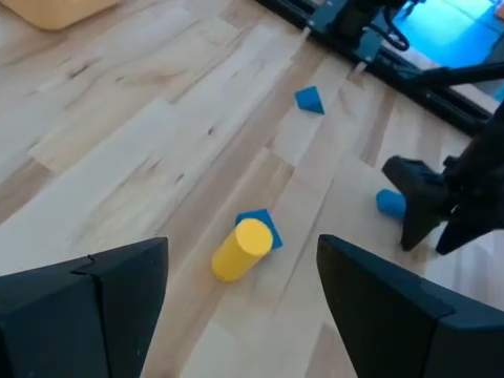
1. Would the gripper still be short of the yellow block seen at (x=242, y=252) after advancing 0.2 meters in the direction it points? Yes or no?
No.
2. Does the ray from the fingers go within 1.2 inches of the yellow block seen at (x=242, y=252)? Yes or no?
No.
